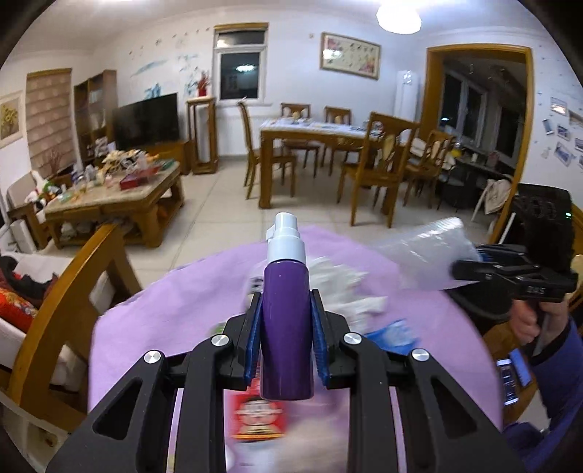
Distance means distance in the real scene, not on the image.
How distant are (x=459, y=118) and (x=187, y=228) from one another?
198.12 inches

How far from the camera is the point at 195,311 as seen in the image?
0.284 meters

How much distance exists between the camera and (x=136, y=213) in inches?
52.91

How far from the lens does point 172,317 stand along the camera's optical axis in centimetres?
26.9

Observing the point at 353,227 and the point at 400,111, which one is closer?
the point at 353,227

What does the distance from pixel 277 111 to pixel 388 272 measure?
3.375 meters

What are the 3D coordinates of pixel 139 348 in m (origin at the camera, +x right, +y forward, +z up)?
(-0.189, 0.221, -0.134)

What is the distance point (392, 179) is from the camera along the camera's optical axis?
71.06 inches

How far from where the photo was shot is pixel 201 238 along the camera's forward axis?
1690 mm

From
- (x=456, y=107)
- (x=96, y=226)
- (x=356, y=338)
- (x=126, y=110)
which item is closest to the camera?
(x=356, y=338)

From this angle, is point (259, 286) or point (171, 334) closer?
point (171, 334)

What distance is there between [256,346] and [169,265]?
1.548 meters

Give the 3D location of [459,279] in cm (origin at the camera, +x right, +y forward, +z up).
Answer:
(14.4, 14.5, -2.9)

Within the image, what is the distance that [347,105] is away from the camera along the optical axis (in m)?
2.971

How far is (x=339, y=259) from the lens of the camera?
0.397 metres

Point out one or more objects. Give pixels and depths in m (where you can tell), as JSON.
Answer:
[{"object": "purple spray bottle", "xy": [286, 328], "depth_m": 0.092}, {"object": "wooden armrest", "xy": [73, 291]}, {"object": "purple cloth", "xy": [175, 320], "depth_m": 0.267}]

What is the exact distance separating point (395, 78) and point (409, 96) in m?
0.496

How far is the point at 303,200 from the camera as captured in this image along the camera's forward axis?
234.7cm
